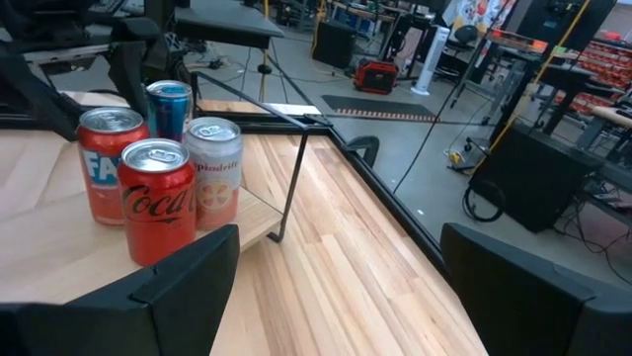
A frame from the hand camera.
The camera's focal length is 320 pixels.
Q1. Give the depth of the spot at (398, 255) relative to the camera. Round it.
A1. I'd estimate 49 centimeters.

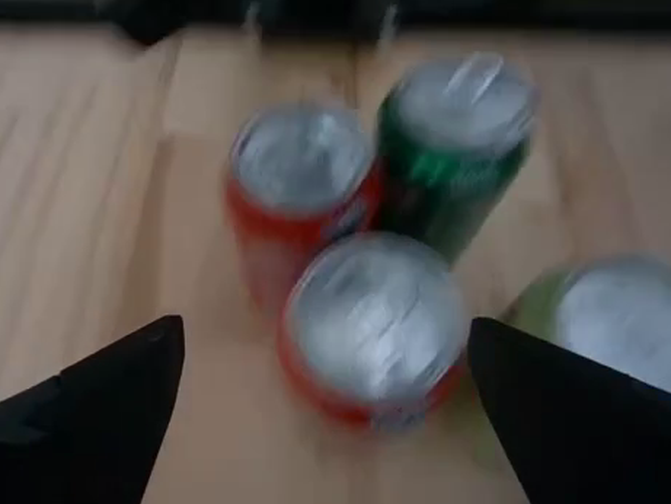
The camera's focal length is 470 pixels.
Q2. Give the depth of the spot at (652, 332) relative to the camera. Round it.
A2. I'd estimate 15 centimeters.

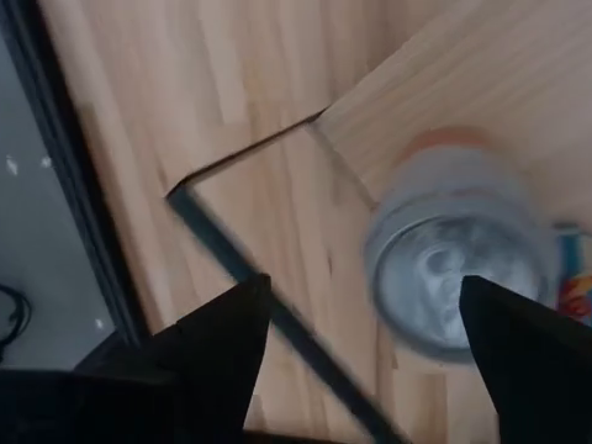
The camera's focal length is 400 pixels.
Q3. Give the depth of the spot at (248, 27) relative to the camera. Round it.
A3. I'd estimate 27 centimeters.

